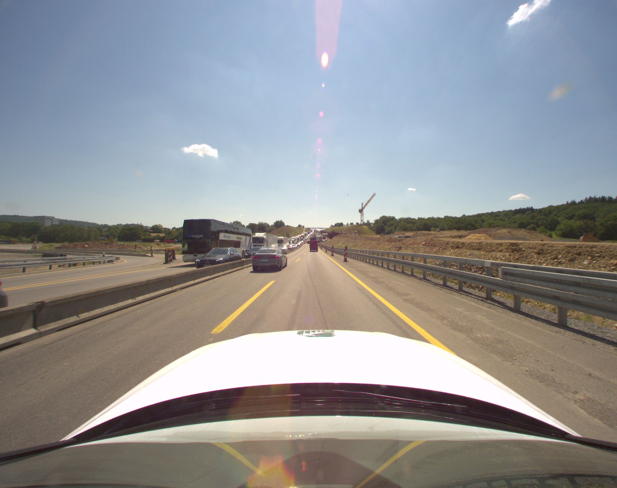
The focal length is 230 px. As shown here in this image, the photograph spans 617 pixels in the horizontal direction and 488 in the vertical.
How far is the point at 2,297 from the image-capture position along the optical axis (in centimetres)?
419

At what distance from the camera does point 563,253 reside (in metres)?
11.6

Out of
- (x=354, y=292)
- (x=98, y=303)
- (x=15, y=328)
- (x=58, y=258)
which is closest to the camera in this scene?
(x=15, y=328)

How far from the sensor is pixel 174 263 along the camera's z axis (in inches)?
932

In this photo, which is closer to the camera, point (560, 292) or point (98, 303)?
point (560, 292)

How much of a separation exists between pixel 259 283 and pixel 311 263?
36.8ft

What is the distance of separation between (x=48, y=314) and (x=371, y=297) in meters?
6.96

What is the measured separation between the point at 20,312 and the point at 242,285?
5.71 m

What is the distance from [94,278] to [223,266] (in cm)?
670

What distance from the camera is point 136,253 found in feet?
174

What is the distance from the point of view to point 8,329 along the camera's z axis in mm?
3549

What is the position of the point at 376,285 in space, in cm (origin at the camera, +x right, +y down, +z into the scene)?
(244, 161, 881)

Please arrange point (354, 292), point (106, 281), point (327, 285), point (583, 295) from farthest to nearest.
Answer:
point (106, 281)
point (327, 285)
point (354, 292)
point (583, 295)

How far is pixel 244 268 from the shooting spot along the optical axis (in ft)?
52.6

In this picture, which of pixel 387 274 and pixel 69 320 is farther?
pixel 387 274

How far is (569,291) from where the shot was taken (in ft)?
14.0

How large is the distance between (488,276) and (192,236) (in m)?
20.0

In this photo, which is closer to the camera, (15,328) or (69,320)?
(15,328)

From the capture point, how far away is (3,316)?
3502 millimetres

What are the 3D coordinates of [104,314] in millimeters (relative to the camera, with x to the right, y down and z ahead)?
(-4627, 1575, 5132)

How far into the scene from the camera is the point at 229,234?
23776 mm

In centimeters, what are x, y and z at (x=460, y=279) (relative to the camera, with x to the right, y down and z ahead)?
(484, 119, 760)

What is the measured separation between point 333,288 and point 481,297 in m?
4.50
